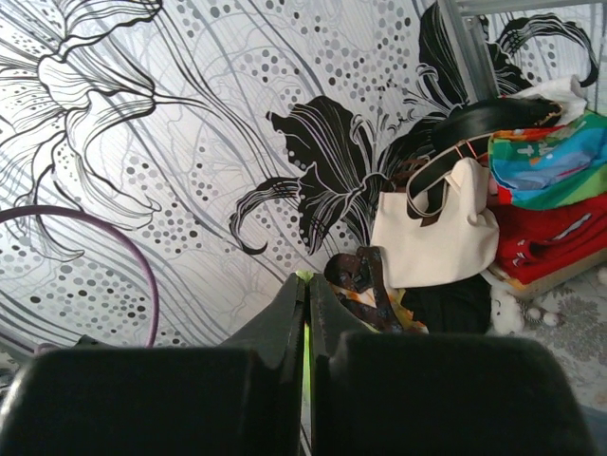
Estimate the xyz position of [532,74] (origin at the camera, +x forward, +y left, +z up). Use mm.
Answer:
(674, -421, 293)

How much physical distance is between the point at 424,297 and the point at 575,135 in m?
0.38

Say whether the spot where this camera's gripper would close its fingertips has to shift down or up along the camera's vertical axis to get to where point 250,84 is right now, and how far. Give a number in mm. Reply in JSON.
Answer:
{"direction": "up", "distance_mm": 279}

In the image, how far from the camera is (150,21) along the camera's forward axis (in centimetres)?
55.1

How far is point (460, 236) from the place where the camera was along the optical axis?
0.61 m

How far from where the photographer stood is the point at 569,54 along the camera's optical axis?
0.59 m

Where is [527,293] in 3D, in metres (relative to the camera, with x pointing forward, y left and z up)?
(0.621, -0.379, -0.101)

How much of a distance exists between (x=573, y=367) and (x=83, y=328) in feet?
2.88

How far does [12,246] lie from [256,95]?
49.3cm

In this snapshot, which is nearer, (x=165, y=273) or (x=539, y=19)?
(x=539, y=19)

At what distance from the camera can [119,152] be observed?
61.6 cm

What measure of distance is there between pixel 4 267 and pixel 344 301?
0.64m

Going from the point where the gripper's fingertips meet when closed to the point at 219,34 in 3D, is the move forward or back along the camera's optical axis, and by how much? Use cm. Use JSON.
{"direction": "forward", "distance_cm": 44.2}

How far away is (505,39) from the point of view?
672 mm

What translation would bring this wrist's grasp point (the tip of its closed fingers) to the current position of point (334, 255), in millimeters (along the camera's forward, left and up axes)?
(729, -70, -33)

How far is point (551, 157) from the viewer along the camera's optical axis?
609 millimetres

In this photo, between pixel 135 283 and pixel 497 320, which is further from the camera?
pixel 135 283

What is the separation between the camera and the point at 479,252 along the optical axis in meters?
0.60

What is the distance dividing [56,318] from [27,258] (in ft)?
0.45

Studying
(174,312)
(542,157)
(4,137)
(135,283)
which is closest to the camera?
(4,137)

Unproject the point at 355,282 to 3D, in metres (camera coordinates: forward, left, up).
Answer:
(0.807, -0.110, -0.107)

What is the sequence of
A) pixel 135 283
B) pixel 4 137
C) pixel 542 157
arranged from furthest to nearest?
1. pixel 135 283
2. pixel 542 157
3. pixel 4 137

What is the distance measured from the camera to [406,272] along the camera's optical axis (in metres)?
0.74

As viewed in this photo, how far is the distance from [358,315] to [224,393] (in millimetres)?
768

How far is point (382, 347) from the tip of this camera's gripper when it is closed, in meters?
0.12

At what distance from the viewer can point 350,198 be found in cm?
82.8
